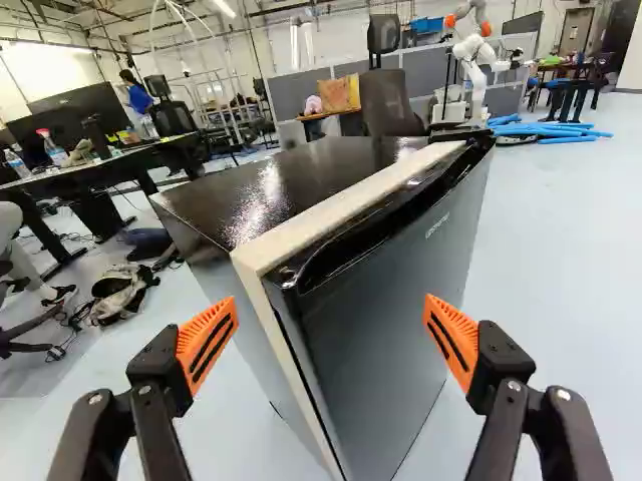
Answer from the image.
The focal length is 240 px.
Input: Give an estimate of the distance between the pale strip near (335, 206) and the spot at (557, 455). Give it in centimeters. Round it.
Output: About 23 cm
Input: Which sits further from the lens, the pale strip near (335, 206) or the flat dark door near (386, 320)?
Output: The flat dark door
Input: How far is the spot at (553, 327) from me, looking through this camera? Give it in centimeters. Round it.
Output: About 93 cm
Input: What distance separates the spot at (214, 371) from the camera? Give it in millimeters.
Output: About 990 mm
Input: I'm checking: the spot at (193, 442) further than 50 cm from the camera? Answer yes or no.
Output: Yes
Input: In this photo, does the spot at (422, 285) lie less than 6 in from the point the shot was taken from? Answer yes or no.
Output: No
